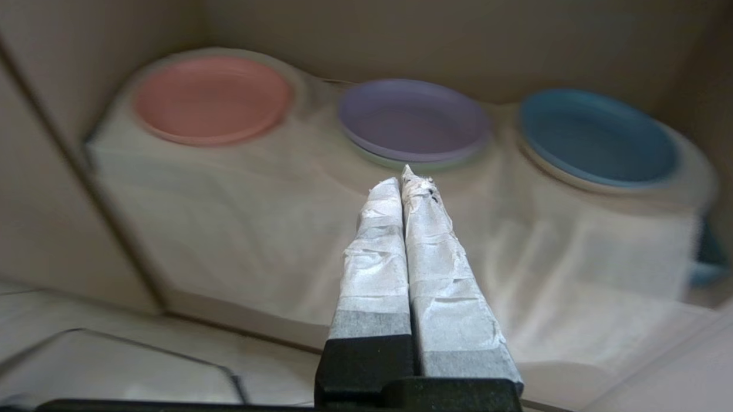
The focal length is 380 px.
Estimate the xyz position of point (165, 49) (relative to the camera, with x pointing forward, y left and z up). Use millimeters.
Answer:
(594, 315, 246)

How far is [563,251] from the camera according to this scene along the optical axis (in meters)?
0.415

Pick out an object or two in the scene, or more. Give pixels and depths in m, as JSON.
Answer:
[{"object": "pink plate", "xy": [212, 100], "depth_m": 0.525}]

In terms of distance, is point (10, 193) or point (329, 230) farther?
point (10, 193)

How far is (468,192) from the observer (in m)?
0.419

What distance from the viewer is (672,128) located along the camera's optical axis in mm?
550

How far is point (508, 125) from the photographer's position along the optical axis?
497 millimetres

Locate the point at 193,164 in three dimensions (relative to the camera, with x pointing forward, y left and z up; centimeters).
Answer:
(45.1, 20.5, 4.9)

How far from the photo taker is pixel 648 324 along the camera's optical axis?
450mm

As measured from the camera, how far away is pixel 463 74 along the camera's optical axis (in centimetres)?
64.1

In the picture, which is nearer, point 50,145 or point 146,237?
point 50,145

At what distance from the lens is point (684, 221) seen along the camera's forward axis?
405 millimetres

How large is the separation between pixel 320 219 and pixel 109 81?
35.3 cm

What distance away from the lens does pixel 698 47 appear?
53.3 cm

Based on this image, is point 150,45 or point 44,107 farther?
point 150,45

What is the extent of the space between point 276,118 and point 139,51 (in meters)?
0.241

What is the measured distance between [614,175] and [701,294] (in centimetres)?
17.4

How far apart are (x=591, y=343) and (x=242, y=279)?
0.492 metres
